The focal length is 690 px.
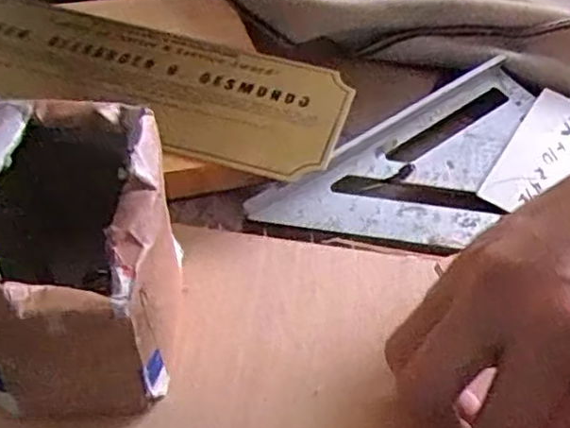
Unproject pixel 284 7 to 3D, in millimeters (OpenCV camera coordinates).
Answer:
(0, -119, 402)

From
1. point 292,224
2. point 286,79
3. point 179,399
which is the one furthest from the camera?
point 286,79

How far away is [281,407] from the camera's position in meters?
0.277

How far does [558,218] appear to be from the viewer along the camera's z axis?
0.236m

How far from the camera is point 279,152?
0.341 meters

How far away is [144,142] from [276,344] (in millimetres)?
105

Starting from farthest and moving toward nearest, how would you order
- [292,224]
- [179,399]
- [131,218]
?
[292,224] > [179,399] > [131,218]

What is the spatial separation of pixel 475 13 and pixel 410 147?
0.105 m

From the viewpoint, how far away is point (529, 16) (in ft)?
1.356

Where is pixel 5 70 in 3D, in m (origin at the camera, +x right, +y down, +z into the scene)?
(-0.150, -0.077, 0.378)

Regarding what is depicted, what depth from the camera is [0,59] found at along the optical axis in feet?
1.263

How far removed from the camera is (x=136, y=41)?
0.396 meters

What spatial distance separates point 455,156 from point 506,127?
0.125ft

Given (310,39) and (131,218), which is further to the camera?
(310,39)

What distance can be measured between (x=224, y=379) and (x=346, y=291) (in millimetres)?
68

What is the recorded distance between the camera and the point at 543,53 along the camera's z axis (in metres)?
0.405

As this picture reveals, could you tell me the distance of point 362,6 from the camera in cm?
39.7

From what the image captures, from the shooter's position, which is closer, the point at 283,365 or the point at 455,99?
the point at 283,365

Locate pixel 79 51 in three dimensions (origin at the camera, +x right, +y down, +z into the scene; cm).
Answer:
(-11.3, -9.0, 39.0)

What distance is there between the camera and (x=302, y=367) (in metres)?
0.288

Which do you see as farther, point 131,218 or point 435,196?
point 435,196

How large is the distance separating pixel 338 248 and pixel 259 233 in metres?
0.039

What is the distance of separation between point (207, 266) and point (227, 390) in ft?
0.201
